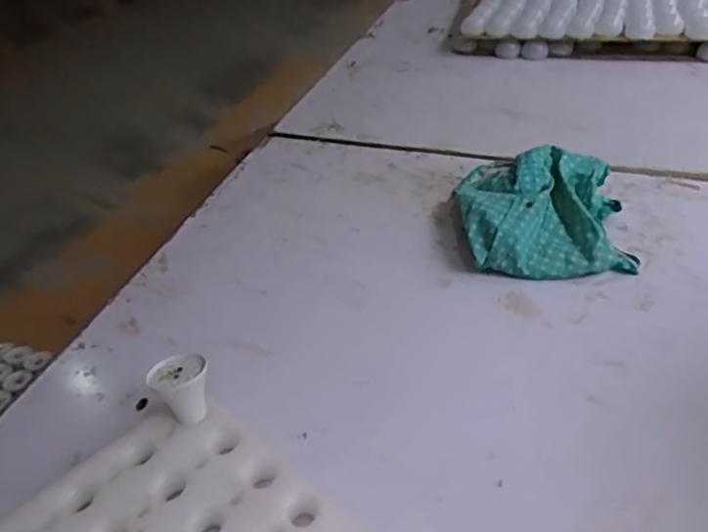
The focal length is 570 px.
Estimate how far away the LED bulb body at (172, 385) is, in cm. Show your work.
Endpoints: (186, 353), (186, 424)
Actual span: about 8.0 cm
Span in pixels = 424 - 353 = 71 px
Distance from the camera = focal length * actual span / span in pixels = 570 * 8.0 / 71 = 64.2 cm
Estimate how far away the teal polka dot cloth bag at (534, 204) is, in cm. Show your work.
Endpoints: (458, 207), (622, 207)
Actual span: about 26.4 cm
Span in pixels = 622 - 458 = 164 px
Distance from the camera = focal length * actual span / span in pixels = 570 * 26.4 / 164 = 91.8 cm
